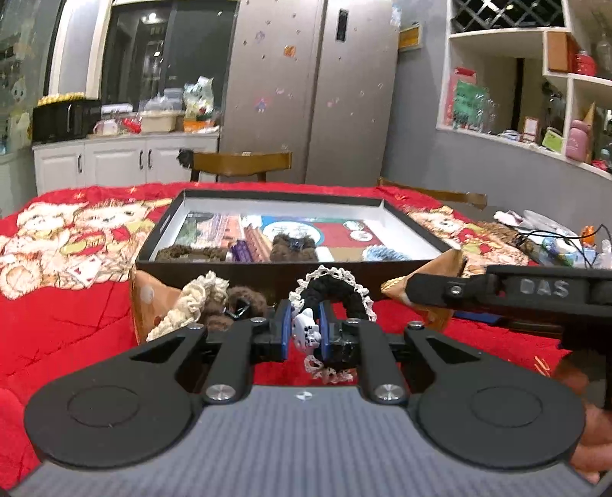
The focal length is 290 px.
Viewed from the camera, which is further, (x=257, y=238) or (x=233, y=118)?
(x=233, y=118)

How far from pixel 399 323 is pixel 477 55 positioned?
1.638 meters

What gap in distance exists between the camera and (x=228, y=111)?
125.4 cm

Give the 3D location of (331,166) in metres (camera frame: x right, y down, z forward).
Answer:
(0.134, -0.404, 1.527)

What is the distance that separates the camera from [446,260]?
6.63 inches

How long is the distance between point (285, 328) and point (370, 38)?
1.684 metres

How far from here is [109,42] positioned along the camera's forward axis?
141.9 cm

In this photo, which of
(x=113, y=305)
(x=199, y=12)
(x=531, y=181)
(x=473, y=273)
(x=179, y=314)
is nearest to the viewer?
(x=179, y=314)

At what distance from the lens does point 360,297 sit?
17.3 cm

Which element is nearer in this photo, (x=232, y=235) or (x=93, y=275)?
(x=93, y=275)

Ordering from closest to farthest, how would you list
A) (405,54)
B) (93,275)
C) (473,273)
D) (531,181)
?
(93,275) → (473,273) → (531,181) → (405,54)

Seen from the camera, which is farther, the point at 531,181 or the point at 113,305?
the point at 531,181

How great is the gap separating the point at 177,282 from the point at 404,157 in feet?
5.085

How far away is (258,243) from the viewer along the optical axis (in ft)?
1.100

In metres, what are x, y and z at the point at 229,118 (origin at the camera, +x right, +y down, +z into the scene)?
(-0.376, -0.593, 1.269)

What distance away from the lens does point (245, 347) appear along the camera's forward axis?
0.266 ft

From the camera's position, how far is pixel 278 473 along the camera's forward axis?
0.119ft

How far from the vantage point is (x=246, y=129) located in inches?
51.85

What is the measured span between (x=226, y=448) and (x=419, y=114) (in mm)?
1644

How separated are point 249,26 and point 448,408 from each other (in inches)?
60.17

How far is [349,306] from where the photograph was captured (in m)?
0.172

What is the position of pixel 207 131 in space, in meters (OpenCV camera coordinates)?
(-0.620, -0.682, 1.626)

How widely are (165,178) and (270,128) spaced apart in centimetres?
76.5
